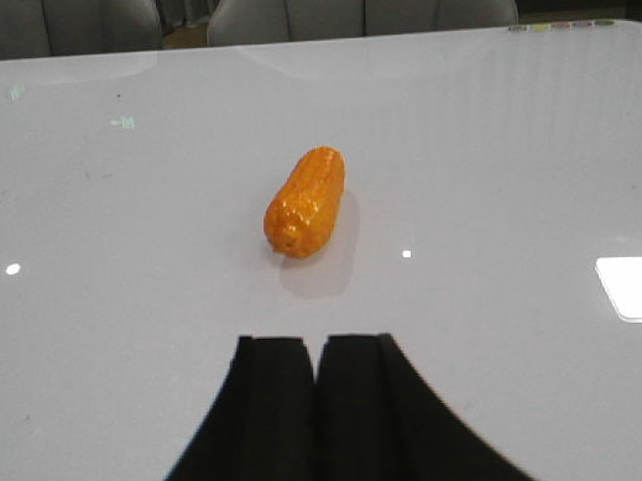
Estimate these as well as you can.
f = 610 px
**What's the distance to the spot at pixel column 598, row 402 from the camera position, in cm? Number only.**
31.2

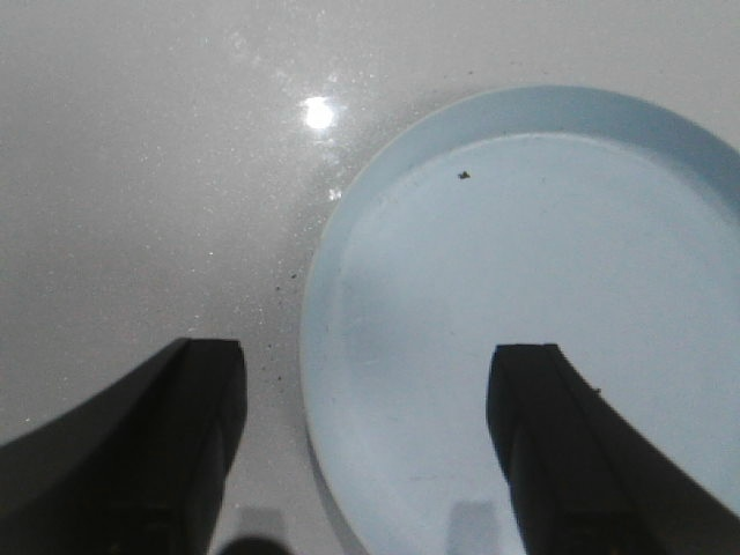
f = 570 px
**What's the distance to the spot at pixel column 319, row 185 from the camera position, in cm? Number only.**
21.9

